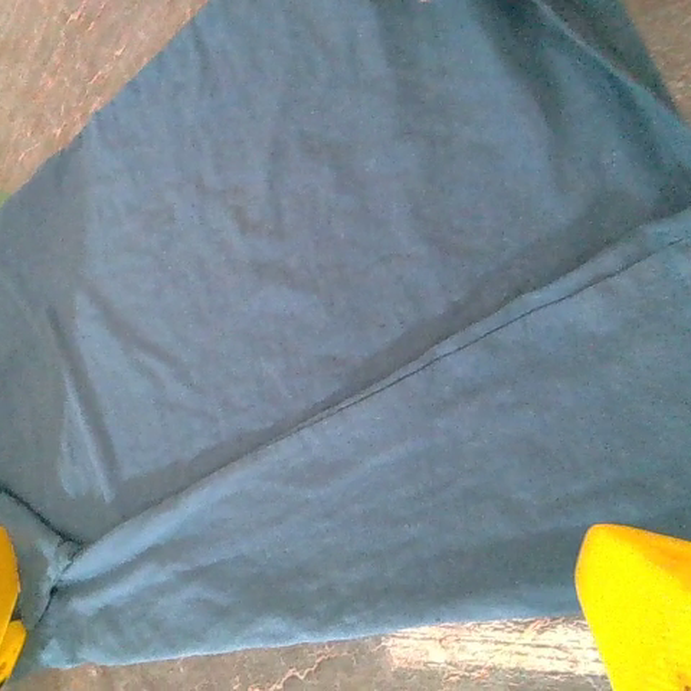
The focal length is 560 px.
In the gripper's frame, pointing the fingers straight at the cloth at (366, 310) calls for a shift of 3.3 cm to the right and 2.9 cm down.
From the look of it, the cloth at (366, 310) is 26.1 cm from the camera.
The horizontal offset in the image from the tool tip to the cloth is 3.3 cm to the right.
